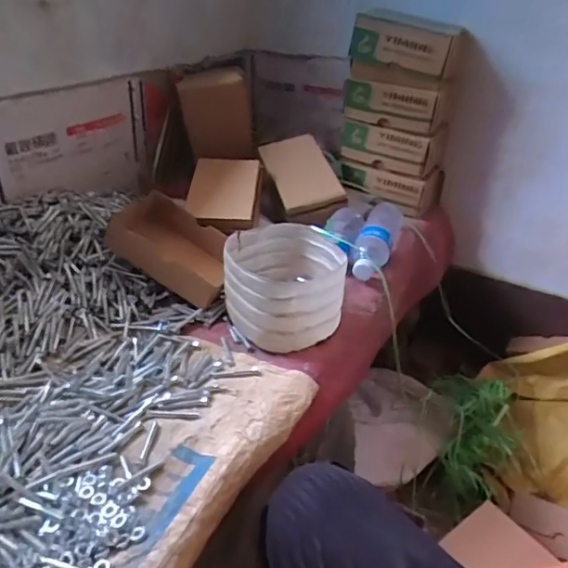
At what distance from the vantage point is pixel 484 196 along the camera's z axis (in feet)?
4.075

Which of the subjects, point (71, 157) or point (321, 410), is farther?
point (71, 157)

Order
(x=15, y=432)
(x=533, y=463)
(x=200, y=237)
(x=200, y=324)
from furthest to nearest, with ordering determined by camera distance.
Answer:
(x=533, y=463) > (x=200, y=237) > (x=200, y=324) > (x=15, y=432)

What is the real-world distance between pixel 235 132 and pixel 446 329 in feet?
2.491

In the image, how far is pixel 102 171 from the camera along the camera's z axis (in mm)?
1006

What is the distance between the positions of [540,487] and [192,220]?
852 millimetres

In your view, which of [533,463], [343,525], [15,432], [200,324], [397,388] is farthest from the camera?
[397,388]

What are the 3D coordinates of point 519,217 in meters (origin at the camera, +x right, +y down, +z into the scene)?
(0.570, -0.161, 1.249)

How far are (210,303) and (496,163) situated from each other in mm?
797

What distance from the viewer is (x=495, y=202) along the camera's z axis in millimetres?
1256

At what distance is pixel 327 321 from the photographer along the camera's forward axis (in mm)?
712

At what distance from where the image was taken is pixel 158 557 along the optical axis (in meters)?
0.454

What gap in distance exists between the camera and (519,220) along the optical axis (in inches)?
49.14

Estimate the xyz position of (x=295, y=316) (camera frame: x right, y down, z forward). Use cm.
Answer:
(1.5, 4.2, 67.5)

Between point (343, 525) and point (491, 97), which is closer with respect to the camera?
point (343, 525)

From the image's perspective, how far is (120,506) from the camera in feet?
1.623

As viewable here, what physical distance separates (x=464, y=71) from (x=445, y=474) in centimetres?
78.8

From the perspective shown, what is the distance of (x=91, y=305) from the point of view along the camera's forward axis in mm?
762

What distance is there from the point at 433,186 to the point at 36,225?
814mm

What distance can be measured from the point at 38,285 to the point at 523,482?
967 millimetres

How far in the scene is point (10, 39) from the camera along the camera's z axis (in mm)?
800

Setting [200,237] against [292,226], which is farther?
[200,237]

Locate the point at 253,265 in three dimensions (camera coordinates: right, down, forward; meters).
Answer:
(-0.046, -0.028, 0.790)
